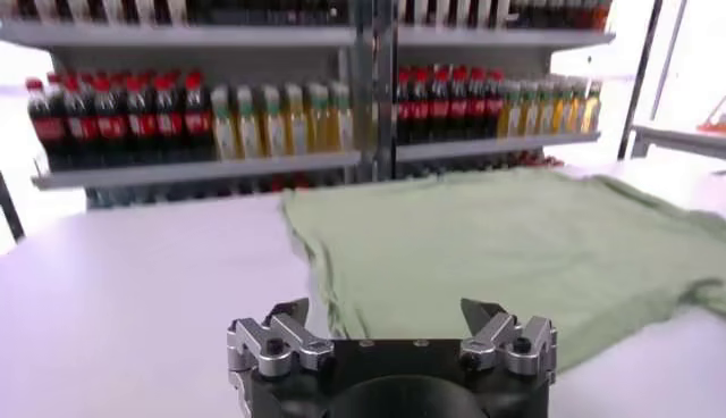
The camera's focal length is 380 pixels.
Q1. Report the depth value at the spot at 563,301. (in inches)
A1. 13.1 inches.

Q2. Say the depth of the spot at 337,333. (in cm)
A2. About 29.4 centimeters from the camera.

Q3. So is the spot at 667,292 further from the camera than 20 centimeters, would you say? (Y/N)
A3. Y

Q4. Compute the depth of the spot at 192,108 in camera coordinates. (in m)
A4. Its depth is about 0.784 meters.

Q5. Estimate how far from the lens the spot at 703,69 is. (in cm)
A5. Close to 218.9 centimeters.

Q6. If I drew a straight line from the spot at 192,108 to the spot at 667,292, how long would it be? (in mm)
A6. The distance is about 833 millimeters.

